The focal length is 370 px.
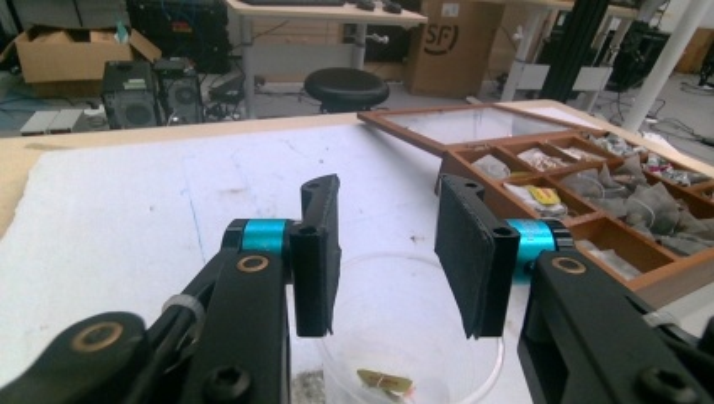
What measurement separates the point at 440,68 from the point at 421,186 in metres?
2.466

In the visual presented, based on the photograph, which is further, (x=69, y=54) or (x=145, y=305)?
(x=69, y=54)

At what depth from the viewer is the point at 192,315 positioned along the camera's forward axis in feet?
0.216

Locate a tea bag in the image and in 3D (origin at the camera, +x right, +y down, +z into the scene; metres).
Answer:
(383, 381), at (0.014, 0.099, 0.201)

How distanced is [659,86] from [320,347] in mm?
2468

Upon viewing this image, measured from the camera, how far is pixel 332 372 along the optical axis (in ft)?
0.679

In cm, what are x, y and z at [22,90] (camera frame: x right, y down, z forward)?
(-179.8, -60.3, 195.3)

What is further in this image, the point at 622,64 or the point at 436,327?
the point at 622,64

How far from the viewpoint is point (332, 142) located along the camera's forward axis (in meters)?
0.467

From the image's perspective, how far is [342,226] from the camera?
0.328 m

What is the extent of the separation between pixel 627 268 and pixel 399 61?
2.758 meters

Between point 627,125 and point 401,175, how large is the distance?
2.271m

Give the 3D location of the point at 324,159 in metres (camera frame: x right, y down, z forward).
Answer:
(-0.039, -0.050, 0.429)

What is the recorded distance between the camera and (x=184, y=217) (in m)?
0.314

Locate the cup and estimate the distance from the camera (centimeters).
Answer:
[413,335], 24.1 centimeters

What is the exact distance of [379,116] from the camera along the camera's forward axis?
50.5 cm

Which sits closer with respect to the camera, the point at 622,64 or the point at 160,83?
the point at 160,83

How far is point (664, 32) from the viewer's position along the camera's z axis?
207.1 centimetres

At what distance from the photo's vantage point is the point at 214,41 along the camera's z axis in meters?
2.484
